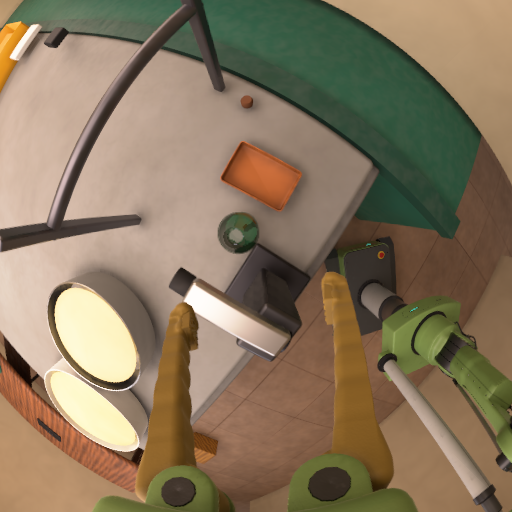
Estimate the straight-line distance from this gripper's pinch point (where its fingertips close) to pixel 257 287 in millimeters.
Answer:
325

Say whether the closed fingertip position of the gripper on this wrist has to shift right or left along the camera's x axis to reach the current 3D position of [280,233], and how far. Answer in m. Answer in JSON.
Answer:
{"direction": "right", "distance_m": 0.064}

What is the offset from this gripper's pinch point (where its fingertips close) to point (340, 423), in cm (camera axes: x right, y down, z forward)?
(2.2, 1.1, -12.2)

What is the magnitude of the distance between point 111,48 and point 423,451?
3.42 meters

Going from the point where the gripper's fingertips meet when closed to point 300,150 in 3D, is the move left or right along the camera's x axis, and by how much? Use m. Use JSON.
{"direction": "right", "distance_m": 0.118}

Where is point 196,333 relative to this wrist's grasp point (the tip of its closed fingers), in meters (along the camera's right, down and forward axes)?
(-0.043, 0.018, -0.021)

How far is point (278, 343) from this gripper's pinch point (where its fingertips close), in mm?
208

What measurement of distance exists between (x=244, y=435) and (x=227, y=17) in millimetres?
3018

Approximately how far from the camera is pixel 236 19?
19.30 inches

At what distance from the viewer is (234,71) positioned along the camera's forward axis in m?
0.51

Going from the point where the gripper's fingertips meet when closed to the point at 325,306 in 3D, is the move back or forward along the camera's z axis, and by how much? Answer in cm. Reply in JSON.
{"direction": "back", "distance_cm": 4.1}

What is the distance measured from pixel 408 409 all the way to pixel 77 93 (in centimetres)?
341.0

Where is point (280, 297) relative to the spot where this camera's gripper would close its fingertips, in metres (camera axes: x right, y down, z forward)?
(0.046, 0.045, 0.265)

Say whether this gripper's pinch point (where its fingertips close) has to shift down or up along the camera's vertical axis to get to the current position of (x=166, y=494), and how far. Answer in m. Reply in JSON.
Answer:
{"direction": "down", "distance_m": 0.021}

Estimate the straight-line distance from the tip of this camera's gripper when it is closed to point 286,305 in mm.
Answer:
253

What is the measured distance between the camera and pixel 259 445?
189.8 centimetres

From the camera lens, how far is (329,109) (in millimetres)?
530

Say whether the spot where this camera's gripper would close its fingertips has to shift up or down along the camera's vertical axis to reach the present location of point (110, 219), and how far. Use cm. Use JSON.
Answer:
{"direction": "up", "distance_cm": 11.9}

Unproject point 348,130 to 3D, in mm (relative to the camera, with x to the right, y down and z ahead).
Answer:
(260, -353, 542)

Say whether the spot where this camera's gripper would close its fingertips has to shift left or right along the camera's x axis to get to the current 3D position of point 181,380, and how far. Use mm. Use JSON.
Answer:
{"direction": "left", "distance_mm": 33}
